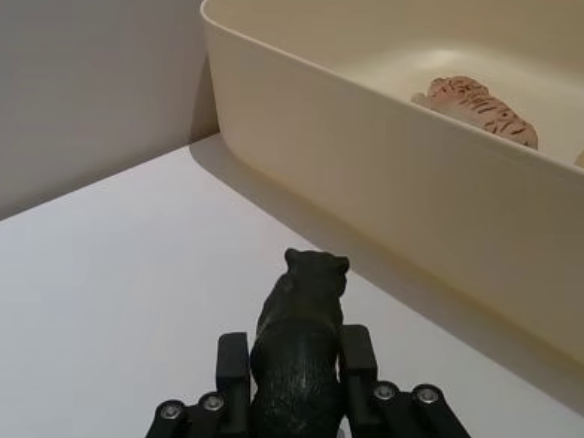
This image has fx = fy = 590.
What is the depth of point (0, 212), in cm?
27.2
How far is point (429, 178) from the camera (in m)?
0.211
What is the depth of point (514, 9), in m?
0.394
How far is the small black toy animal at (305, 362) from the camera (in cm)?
16.1
